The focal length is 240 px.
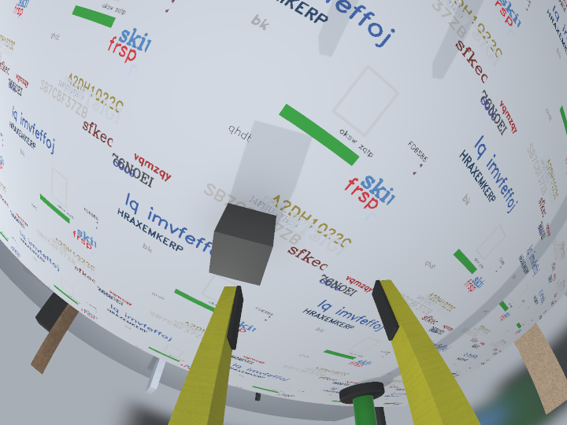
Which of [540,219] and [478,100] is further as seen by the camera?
[540,219]

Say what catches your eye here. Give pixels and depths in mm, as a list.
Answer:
- cube (242,244): 135 mm

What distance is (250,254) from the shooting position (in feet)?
0.455

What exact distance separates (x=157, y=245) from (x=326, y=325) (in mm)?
188

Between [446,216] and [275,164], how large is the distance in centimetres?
14.2

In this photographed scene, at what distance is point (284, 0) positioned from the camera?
0.096 meters

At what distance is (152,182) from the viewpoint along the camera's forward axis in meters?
0.155

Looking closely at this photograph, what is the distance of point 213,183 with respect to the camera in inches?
6.10

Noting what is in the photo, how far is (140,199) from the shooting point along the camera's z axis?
163mm

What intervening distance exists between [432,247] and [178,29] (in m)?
0.251

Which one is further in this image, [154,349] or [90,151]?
[154,349]

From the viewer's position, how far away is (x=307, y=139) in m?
0.138

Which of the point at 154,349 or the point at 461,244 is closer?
the point at 461,244

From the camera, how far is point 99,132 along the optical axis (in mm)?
135

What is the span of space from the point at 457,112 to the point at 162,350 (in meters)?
0.457

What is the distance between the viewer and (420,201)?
15.6 cm

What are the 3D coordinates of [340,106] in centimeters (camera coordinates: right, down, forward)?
(3.4, -6.2, 12.7)

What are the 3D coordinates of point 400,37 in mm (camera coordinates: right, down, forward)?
(70, -105, 102)
